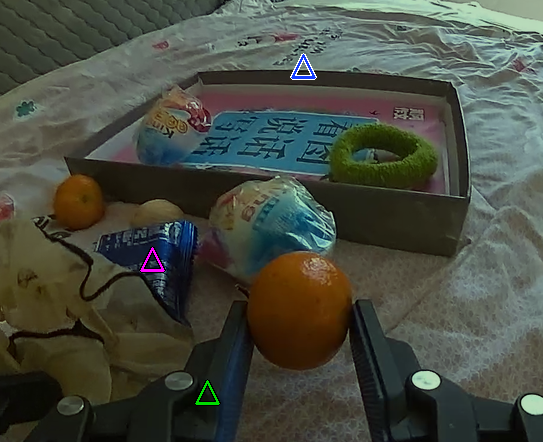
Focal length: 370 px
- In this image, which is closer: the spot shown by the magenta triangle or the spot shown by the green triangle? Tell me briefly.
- Pretty sure it's the spot shown by the green triangle.
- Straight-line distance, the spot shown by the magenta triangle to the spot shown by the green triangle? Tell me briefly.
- approx 9.8cm
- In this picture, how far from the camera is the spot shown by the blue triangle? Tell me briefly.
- I'd say 49.9cm.
